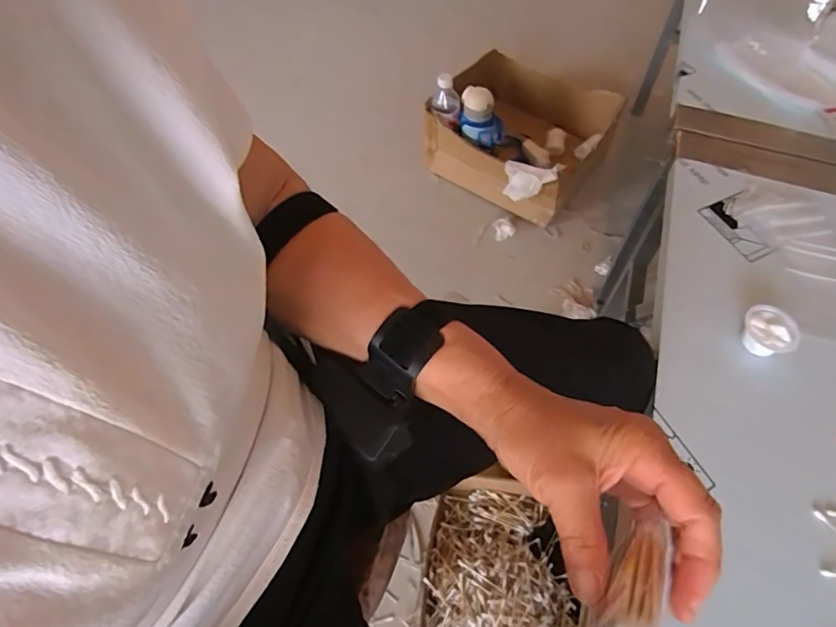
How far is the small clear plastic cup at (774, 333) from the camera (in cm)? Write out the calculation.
Edges: (741, 332), (799, 333)
True size ≈ 6.1 cm
Apparent size = √((799 - 741)² + (333 - 332)²) = 58 px
Focal length ≈ 510 px
Depth = focal length × true size / apparent size = 510 × 6.1 / 58 = 53.6 cm
